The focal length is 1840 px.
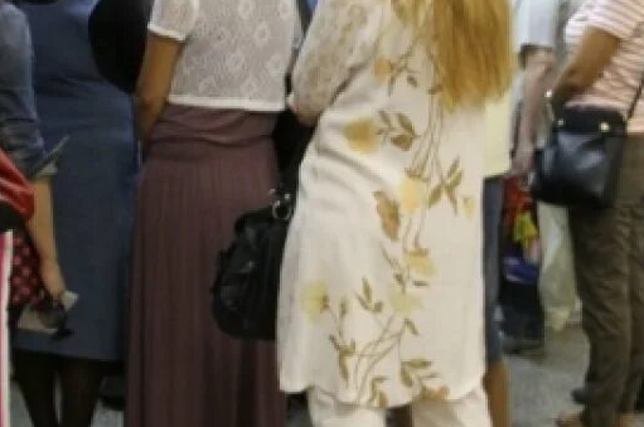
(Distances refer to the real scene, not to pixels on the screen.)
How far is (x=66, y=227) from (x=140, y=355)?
38cm

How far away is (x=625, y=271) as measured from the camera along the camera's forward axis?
4.43 metres

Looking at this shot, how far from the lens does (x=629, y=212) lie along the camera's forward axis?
14.5ft

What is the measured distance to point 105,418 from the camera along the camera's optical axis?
4887 millimetres

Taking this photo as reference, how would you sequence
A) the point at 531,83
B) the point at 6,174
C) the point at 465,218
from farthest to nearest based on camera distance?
the point at 531,83, the point at 465,218, the point at 6,174

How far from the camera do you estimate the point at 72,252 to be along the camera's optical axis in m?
3.98

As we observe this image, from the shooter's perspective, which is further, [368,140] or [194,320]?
[194,320]

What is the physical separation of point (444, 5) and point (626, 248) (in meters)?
1.52

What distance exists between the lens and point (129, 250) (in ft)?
13.1

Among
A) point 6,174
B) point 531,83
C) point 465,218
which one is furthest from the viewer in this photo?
point 531,83

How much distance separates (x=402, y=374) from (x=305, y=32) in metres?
0.83

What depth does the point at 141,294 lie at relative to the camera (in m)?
3.76

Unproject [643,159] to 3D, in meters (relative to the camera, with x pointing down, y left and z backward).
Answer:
(-0.13, -0.77, -4.38)

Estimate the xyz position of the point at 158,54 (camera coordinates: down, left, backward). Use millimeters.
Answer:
(-311, 320, -3641)

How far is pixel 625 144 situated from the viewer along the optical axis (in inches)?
170

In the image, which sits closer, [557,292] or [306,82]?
[306,82]

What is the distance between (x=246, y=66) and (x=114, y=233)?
566 mm

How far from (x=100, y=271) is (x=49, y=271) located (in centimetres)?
24

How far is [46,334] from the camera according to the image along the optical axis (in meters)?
3.98

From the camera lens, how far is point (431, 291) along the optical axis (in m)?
3.15

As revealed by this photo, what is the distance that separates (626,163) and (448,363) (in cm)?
133

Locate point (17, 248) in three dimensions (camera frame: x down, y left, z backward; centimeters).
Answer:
(7, 61, -375)
